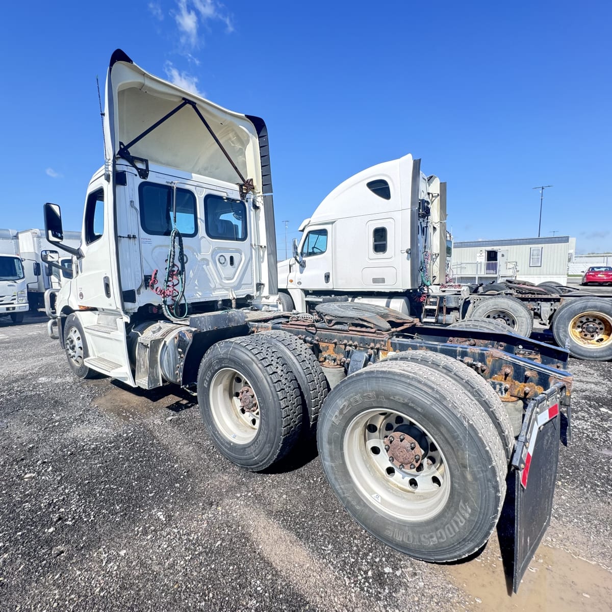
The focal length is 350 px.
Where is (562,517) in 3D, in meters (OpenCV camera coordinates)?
(1.90, 1.57, 2.55)

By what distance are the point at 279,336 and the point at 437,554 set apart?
212 cm

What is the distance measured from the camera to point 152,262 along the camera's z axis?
15.4 feet

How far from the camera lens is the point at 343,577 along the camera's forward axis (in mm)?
2076

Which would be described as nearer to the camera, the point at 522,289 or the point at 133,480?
the point at 133,480

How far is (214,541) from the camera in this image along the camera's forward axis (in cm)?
237

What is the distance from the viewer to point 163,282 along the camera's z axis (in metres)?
4.82

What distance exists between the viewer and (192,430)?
403cm

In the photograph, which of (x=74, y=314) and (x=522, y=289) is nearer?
(x=74, y=314)

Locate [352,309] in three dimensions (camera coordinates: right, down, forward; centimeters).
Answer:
(50, 4, 372)

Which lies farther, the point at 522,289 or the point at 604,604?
the point at 522,289

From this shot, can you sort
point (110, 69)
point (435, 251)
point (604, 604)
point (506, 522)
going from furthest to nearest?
point (435, 251) → point (110, 69) → point (506, 522) → point (604, 604)

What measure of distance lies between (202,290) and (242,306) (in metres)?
0.92

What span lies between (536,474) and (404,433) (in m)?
0.78

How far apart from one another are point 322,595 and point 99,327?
466cm

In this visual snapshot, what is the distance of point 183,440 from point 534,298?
7.38 m

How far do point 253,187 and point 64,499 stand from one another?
15.5 feet

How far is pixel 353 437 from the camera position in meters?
2.49

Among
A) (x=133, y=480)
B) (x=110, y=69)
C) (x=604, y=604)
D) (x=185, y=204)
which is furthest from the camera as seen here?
(x=185, y=204)

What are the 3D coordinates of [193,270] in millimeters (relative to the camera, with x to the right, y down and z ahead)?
(-1673, -527, 5133)

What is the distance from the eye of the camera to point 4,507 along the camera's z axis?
2775 millimetres

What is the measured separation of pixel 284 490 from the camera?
291 centimetres

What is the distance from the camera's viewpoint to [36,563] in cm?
223
